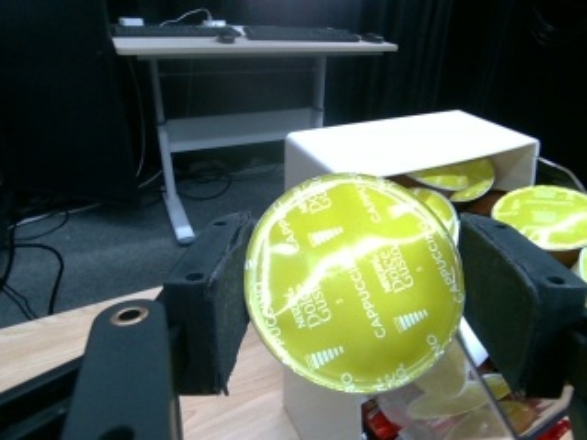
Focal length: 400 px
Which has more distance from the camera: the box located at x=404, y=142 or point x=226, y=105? point x=226, y=105
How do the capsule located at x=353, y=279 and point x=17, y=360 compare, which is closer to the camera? capsule located at x=353, y=279
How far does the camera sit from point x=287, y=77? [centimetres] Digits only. 187.5
